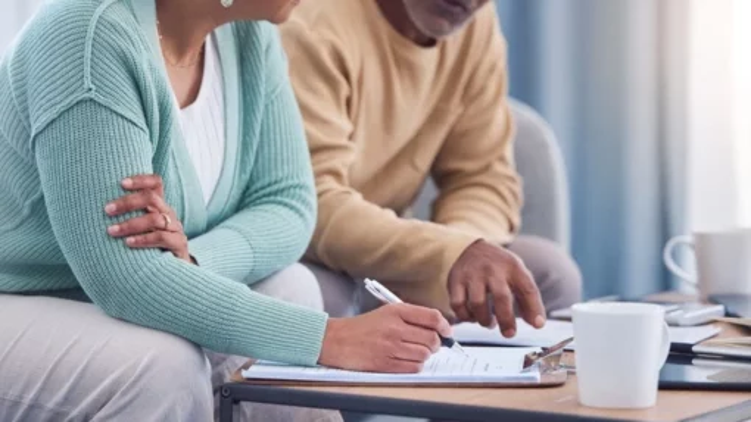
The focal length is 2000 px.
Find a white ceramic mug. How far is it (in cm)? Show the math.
Position in the image: (619, 353)
Opposite edges: (616, 408), (622, 303)
Span in the image = √((622 − 616)² + (408 − 303)²) = 105 px
Physical span ≈ 9.0 cm
Distance = focal length × physical span / span in the image = 2000 × 9.0 / 105 = 171.4 cm
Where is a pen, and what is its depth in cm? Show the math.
Position in the image: (395, 299)
Opposite edges: (365, 280), (469, 355)
Span in the image = √((469 − 365)² + (355 − 280)²) = 128 px
Physical span ≈ 12.6 cm
Distance = focal length × physical span / span in the image = 2000 × 12.6 / 128 = 196.9 cm
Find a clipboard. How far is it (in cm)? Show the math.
Position in the image: (544, 378)
Opposite edges: (231, 381), (567, 378)
Span in the image = √((567 − 231)² + (381 − 378)²) = 336 px
Physical span ≈ 31.6 cm
Distance = focal length × physical span / span in the image = 2000 × 31.6 / 336 = 188.1 cm
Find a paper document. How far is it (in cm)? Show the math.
Position in the image: (432, 371)
Opposite edges: (243, 377), (538, 371)
Span in the image = √((538 − 243)² + (377 − 371)²) = 295 px
Physical span ≈ 27.9 cm
Distance = focal length × physical span / span in the image = 2000 × 27.9 / 295 = 189.2 cm
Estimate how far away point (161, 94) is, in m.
2.03
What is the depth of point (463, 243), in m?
2.36
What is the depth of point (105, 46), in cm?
198.9
